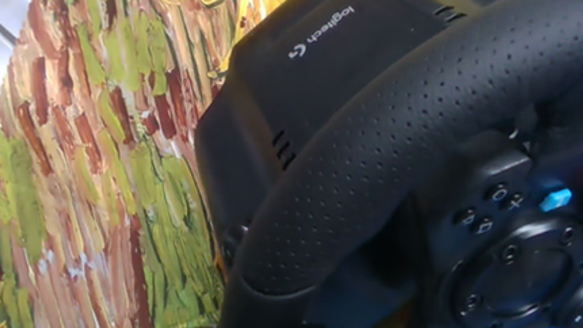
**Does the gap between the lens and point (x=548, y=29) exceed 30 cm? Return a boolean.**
False

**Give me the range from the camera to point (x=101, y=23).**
About 47.3 cm

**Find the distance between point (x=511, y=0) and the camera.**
About 18.5 cm

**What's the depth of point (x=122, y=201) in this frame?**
About 46.4 cm

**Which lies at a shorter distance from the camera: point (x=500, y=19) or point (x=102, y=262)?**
Point (x=500, y=19)

